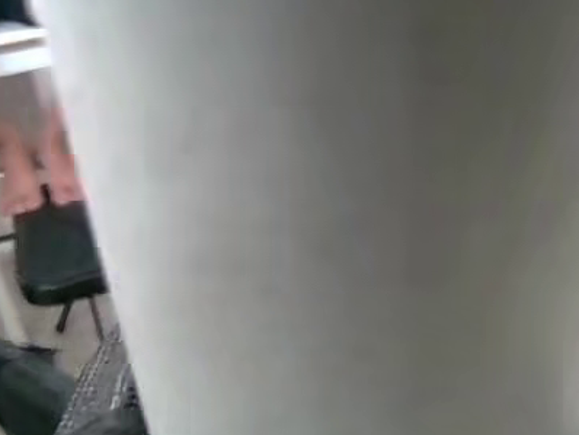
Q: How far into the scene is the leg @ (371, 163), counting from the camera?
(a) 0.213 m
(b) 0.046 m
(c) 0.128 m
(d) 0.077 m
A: b
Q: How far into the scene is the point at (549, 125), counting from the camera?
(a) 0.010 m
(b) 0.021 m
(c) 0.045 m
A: c
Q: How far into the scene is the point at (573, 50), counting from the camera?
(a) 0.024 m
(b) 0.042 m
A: b
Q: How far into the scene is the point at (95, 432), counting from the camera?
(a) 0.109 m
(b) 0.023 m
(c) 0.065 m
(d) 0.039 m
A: c
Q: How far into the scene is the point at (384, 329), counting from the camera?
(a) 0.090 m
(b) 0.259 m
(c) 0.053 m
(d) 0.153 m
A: c
